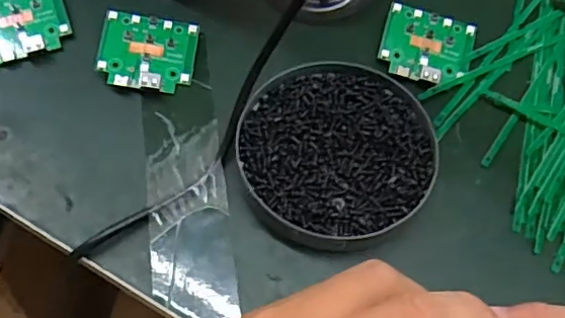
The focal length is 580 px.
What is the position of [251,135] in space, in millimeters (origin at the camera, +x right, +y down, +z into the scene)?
(-18, -14, 332)

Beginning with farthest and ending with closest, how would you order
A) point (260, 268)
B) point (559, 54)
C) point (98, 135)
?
1. point (559, 54)
2. point (98, 135)
3. point (260, 268)

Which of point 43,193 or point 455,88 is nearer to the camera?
point 43,193

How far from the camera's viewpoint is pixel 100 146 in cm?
34.9

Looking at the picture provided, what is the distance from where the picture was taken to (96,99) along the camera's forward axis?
365 mm

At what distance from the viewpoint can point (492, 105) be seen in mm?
369

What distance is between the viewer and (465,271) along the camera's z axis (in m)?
0.321

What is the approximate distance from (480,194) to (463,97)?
0.219 ft

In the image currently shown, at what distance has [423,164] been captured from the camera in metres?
0.329

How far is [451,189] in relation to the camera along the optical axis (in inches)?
13.52

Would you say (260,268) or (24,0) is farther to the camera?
(24,0)

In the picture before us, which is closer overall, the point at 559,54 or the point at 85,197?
the point at 85,197

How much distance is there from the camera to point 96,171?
0.341 m

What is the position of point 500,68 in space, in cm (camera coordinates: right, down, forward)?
(14.4, -6.0, 38.3)

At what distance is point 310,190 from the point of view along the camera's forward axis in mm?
320

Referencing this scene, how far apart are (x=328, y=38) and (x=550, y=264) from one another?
194 millimetres

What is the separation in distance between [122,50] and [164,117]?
0.054 meters

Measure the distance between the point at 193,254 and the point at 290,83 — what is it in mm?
119

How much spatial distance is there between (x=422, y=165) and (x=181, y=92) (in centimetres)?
15.5

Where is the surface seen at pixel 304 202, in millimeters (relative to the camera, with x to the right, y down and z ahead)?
(12, 23, 316)

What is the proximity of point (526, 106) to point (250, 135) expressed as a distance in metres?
0.180

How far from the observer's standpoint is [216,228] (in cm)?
32.6

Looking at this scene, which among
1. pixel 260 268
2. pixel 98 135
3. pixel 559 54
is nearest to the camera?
pixel 260 268
